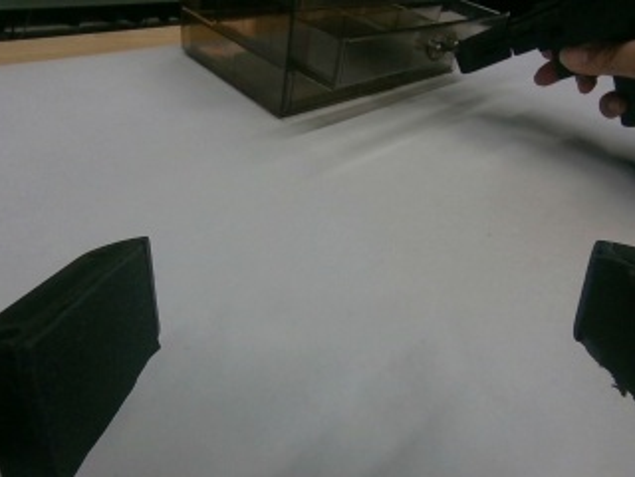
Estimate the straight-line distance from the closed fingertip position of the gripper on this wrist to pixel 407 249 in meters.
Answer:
0.120

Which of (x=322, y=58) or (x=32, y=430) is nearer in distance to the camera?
(x=32, y=430)

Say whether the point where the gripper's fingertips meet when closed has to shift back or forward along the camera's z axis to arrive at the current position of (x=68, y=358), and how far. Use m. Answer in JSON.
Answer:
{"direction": "back", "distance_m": 0.052}

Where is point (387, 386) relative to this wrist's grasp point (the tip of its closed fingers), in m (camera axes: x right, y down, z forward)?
(0.016, 0.050, 0.053)

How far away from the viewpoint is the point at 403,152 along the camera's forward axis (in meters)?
0.303

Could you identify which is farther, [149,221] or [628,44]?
[628,44]

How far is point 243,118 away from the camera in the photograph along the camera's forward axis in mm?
302

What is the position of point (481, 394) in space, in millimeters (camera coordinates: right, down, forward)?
(65, 62, 169)

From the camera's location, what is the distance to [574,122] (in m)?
0.393

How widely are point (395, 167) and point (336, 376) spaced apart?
0.534 feet

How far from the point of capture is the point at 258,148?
27.8cm

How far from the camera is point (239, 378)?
0.159 metres

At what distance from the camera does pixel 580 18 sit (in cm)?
27.2

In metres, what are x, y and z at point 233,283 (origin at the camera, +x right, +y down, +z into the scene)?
(-0.037, 0.020, 0.192)

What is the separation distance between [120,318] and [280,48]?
9.93 inches

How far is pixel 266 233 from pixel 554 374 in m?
0.146

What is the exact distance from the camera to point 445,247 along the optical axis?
23.3 cm

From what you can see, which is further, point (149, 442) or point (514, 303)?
point (514, 303)

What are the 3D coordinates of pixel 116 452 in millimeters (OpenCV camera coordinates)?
(-63, 67, 135)

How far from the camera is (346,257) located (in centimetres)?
21.5

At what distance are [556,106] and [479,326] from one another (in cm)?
32.2

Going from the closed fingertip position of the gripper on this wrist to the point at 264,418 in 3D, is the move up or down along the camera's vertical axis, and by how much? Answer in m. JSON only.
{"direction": "down", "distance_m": 0.055}

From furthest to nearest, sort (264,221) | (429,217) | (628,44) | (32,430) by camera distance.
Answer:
(628,44) → (429,217) → (264,221) → (32,430)

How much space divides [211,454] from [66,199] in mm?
148

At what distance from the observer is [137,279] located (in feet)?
0.255

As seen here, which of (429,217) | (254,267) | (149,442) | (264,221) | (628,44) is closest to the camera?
(149,442)

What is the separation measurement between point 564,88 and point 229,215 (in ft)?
1.375
